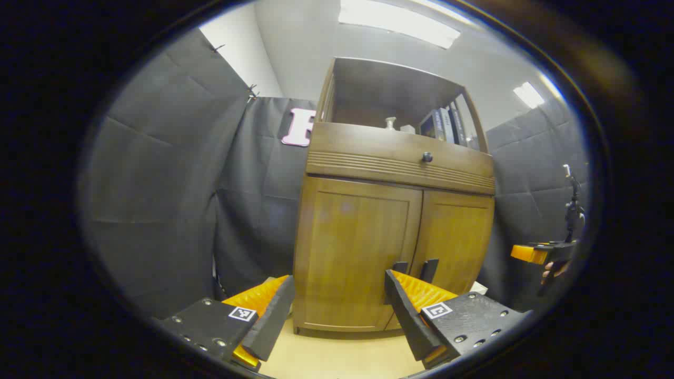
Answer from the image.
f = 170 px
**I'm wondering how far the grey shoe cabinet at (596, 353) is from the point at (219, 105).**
I can't spot any grey shoe cabinet.

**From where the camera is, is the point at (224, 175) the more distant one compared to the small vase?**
yes

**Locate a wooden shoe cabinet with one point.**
(394, 157)

